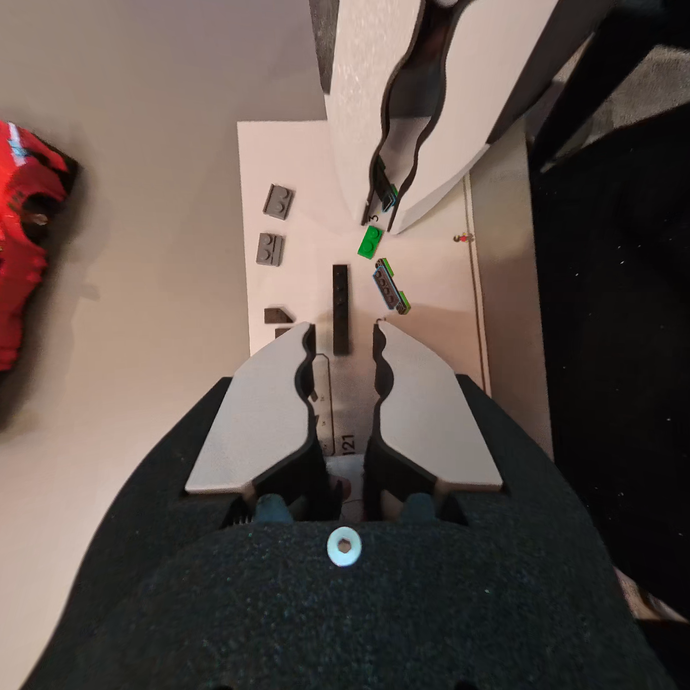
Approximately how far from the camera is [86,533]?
146 mm

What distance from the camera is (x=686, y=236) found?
158 mm

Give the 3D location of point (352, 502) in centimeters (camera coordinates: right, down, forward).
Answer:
(0.4, 8.1, 14.9)

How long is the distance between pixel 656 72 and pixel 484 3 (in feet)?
4.885

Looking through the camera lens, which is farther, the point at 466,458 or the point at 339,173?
the point at 339,173

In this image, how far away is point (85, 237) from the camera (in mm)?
154

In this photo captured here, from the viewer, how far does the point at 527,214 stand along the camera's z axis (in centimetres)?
16.3

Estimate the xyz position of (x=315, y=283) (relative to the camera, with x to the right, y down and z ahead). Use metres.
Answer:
(-0.016, -0.034, 0.157)

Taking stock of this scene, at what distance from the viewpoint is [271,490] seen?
66 mm

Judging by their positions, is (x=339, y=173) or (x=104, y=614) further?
(x=339, y=173)

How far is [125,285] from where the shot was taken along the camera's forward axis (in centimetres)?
15.3

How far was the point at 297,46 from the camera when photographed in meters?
0.163

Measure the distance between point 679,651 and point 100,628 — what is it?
12.42 inches

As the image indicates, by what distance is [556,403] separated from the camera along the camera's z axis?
7.12 inches

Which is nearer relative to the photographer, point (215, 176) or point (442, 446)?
point (442, 446)

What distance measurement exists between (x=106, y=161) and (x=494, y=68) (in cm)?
18.8

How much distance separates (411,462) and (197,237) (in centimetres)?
15.5

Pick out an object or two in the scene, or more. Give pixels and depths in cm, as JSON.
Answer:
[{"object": "instruction sheet", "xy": [298, 156], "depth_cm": 16.0}]
